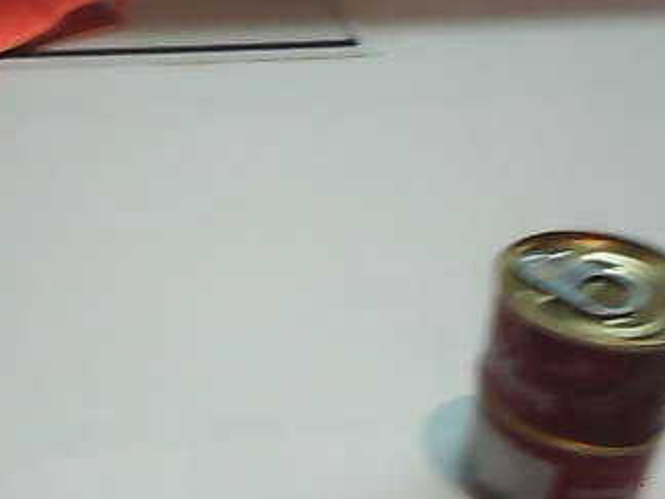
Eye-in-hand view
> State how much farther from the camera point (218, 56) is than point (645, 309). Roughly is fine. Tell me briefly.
Something like 330 millimeters.
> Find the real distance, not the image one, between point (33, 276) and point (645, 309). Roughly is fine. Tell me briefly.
Estimated: 232 millimeters.
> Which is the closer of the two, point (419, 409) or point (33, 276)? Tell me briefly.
That's point (419, 409).
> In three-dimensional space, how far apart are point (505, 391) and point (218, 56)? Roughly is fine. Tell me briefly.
That's roughly 376 millimeters.
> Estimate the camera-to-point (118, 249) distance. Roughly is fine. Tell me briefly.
That's 388 millimeters.
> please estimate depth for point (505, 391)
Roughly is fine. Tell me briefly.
The depth is 260 millimeters.
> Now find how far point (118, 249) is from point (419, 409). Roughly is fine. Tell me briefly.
Around 150 millimeters.
